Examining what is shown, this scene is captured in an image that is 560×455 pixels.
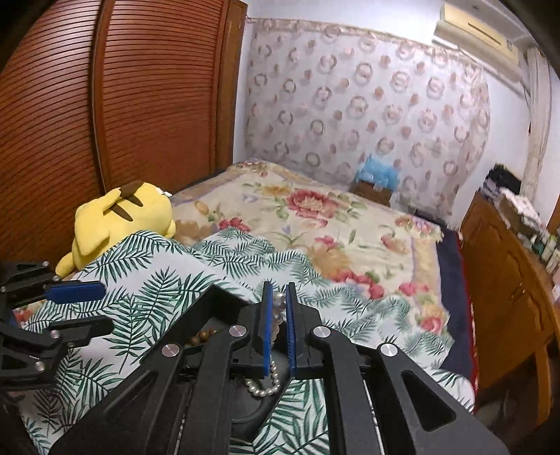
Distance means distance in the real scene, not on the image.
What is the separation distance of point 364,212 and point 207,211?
2.629 feet

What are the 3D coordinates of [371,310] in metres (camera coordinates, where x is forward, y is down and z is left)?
(0.554, 0.212, -0.266)

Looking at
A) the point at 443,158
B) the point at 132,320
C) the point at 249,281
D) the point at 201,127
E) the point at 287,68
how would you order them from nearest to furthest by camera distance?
the point at 132,320 < the point at 249,281 < the point at 201,127 < the point at 443,158 < the point at 287,68

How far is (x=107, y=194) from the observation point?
0.515m

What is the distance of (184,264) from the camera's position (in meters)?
0.326

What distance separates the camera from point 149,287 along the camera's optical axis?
283mm

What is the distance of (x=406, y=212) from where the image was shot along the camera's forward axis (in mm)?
1757

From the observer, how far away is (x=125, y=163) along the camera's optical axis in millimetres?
705

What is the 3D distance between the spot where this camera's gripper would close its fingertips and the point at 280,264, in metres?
0.567

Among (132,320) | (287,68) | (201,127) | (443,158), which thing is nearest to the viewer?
(132,320)

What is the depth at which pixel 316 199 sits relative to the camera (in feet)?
3.778

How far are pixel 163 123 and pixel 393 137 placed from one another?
1.721 m

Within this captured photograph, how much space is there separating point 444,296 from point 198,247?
0.987 meters

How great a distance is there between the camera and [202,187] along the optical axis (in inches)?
40.89

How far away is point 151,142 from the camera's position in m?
0.794

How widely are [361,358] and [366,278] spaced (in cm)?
72.2

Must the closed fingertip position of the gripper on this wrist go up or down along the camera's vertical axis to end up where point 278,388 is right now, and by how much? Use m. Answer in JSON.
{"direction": "down", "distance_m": 0.122}

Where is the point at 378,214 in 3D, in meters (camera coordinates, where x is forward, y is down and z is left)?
(1.109, -0.124, -0.553)

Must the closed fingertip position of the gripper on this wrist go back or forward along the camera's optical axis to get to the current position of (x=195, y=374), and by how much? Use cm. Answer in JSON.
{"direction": "back", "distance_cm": 6.8}

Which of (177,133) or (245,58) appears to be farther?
(245,58)

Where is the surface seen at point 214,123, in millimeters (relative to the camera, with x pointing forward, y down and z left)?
(1114, -670, 383)

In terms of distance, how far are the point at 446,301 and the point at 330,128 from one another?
164.7 centimetres

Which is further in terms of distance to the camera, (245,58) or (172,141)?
(245,58)

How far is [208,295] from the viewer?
0.773ft

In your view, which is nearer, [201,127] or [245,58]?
[201,127]

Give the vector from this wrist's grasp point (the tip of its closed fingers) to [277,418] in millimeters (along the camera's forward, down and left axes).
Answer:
(40, 157, 3)

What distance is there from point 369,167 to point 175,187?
5.118 feet
